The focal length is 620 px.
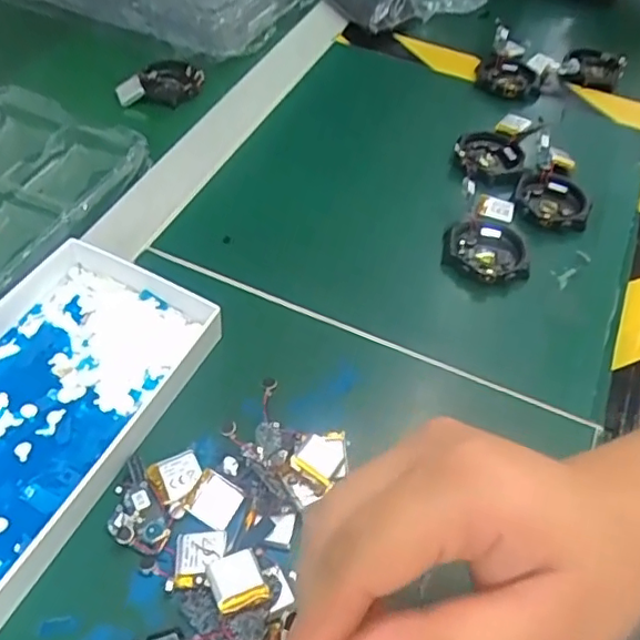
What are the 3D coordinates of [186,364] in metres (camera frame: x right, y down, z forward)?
(-0.071, 0.024, 0.329)

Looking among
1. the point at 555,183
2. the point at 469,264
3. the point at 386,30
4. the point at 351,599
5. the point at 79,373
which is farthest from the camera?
the point at 386,30

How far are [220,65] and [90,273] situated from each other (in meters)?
0.26

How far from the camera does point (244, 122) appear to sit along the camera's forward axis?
0.74 metres

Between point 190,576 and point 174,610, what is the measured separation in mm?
14

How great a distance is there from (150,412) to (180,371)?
2.8 centimetres

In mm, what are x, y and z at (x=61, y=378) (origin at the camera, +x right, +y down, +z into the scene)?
(-132, 30, 315)

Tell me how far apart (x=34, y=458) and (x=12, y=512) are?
27 millimetres

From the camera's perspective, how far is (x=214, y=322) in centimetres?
33.2

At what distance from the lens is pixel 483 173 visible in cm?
44.1

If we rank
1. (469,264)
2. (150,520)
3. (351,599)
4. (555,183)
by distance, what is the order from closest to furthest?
(351,599), (150,520), (469,264), (555,183)

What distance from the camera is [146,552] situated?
0.887 ft

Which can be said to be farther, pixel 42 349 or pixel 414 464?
pixel 42 349

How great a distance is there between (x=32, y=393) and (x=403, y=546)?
0.22 meters

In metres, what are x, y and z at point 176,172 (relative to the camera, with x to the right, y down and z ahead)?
(-0.185, -0.191, 0.802)

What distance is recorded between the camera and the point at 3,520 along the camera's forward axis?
0.27m

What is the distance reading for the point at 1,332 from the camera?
0.32m

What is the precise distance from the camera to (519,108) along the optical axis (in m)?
0.53

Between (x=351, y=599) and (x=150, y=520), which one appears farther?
(x=150, y=520)

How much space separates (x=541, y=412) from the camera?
1.103 feet

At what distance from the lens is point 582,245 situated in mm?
414

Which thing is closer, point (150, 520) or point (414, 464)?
point (414, 464)

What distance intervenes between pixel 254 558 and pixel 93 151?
1.010 feet
